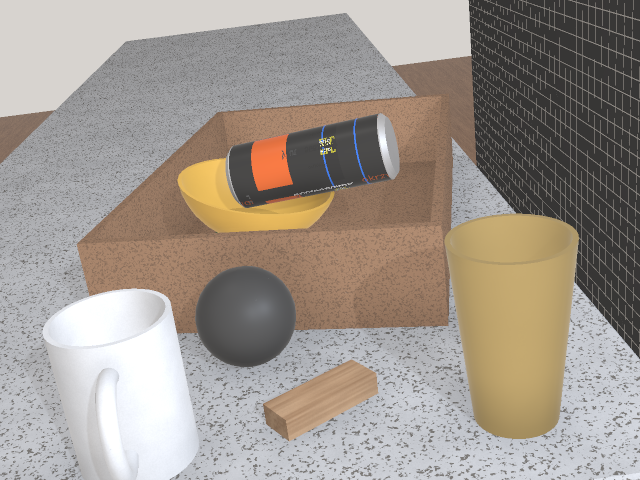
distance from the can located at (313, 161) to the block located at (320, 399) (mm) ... 224
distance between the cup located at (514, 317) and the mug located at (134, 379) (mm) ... 195
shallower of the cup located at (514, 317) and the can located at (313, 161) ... cup
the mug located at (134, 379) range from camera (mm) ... 422
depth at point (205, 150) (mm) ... 862
